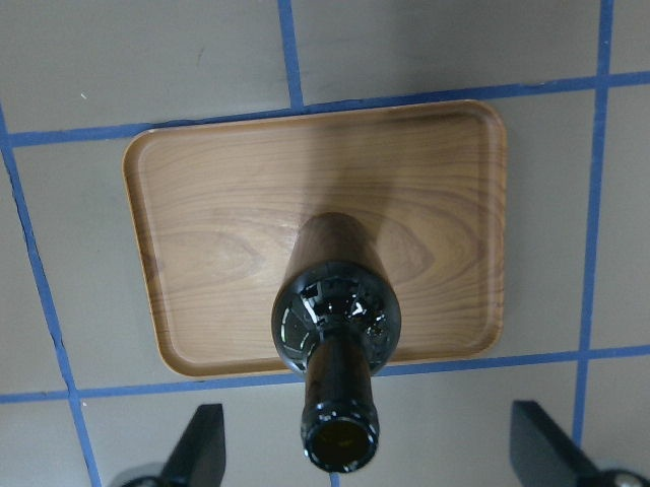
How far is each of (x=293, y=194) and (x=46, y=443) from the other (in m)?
0.36

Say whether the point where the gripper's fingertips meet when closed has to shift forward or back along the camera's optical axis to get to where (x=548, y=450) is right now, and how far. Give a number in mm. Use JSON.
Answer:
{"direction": "back", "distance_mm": 41}

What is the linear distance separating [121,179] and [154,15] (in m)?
0.13

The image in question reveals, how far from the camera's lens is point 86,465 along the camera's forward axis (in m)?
0.47

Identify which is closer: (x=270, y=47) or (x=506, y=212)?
(x=270, y=47)

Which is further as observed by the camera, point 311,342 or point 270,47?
point 270,47

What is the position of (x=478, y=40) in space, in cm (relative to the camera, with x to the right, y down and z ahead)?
(11.7, -16.0, 36.5)

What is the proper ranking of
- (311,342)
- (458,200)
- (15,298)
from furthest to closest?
(15,298) → (458,200) → (311,342)

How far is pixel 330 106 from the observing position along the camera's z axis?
0.38m

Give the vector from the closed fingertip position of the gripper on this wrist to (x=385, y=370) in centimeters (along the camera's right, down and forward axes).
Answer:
(4.2, 6.1, 28.5)

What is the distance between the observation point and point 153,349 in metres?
0.44

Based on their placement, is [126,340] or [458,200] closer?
[458,200]

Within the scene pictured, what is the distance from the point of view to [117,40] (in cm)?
36.6

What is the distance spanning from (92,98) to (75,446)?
0.34 metres

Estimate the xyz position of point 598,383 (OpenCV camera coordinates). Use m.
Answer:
(0.259, 0.132, 0.449)

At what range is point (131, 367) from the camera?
444mm

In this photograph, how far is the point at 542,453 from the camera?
0.12m

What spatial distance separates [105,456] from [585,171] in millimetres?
524

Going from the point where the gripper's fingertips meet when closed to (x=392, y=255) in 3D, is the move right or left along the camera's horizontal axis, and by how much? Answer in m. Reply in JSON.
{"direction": "right", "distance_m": 0.044}

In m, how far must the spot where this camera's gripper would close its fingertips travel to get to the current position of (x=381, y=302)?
0.09

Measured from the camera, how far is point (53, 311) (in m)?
0.43

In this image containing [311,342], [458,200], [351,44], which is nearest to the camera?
[311,342]

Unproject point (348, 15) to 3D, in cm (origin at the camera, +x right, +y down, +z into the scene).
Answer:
(1.6, -17.6, 36.1)

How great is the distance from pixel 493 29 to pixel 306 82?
0.15 metres

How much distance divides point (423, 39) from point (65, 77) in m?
0.28

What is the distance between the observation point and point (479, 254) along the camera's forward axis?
41.1 cm

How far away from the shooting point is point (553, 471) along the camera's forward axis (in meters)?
0.12
